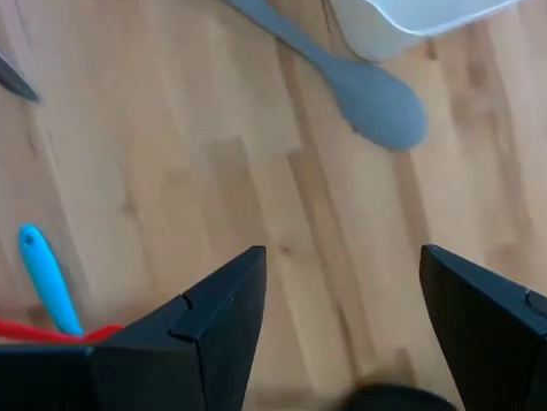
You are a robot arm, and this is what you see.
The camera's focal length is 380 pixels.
Someone told to hand over the left one of the blue-handled @ (47, 279) and the grey spoon @ (354, 88), as seen in this photo, gives the blue-handled @ (47, 279). Was that wrong?
=> no
Scanning the image right to left, which of the blue-handled @ (47, 279) or the grey spoon @ (354, 88) would the arm reach last?
=> the blue-handled
